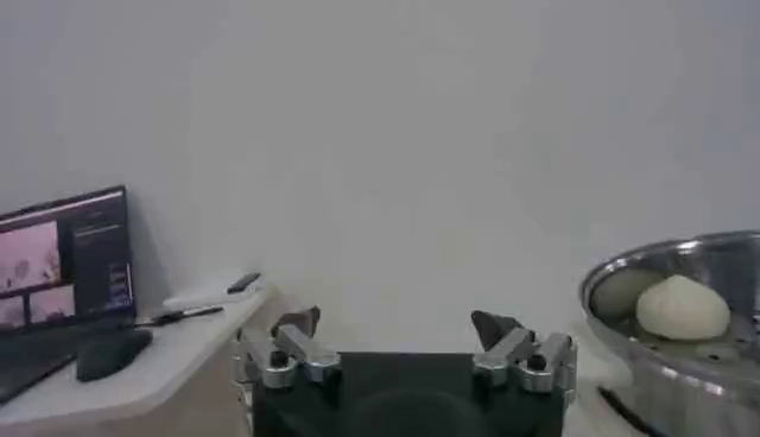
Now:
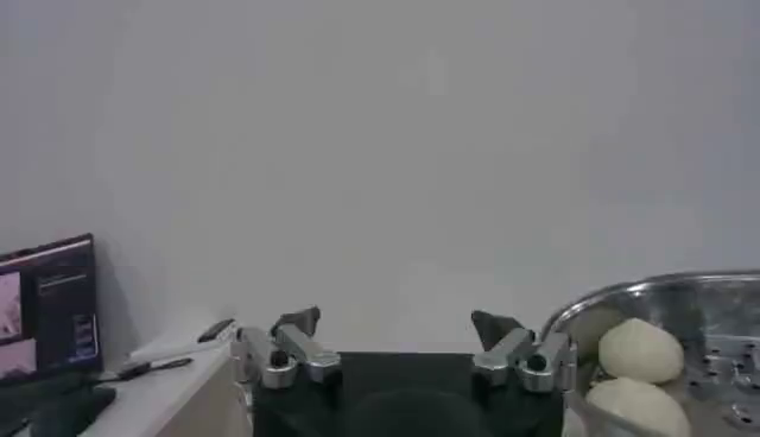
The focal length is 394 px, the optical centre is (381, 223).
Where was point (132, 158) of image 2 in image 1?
[161, 110]
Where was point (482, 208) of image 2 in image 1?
[516, 167]
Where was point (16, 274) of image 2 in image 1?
[52, 224]
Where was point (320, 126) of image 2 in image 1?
[350, 78]
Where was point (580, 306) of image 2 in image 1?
[620, 262]
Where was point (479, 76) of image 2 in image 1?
[519, 26]
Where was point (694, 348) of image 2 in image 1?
[742, 307]
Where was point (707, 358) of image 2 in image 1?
[755, 317]
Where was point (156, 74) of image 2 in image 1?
[184, 22]
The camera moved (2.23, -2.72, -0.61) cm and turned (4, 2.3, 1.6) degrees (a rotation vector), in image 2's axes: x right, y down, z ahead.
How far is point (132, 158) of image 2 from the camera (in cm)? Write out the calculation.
In image 1: (161, 110)
Lens distortion: small
With the camera's turn undone = (161, 110) rotated by (-4, -2.3, -1.6) degrees = (141, 143)
Shift in y = 143 - 158 = -15 px
Pixels from centre = 143 - 223 = -80 px
Depth = (focal length * move down - pixels from centre * move ahead) / shift = (394 * (-2.72) - (-80) * (-0.61)) / (-15) = (-1071.68 - 48.8) / (-15) = -1120.48 / (-15) = 74.7 cm
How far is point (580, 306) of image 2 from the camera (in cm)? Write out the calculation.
In image 1: (620, 262)
Lens distortion: small
With the camera's turn undone = (620, 262) rotated by (-4, -2.3, -1.6) degrees = (602, 282)
Shift in y = 282 - 306 = -24 px
Pixels from centre = 282 - 223 = 59 px
Depth = (focal length * move down - pixels from centre * move ahead) / shift = (394 * (-2.72) - 59 * (-0.61)) / (-24) = (-1071.68 - (-35.99)) / (-24) = -1035.69 / (-24) = 43.2 cm
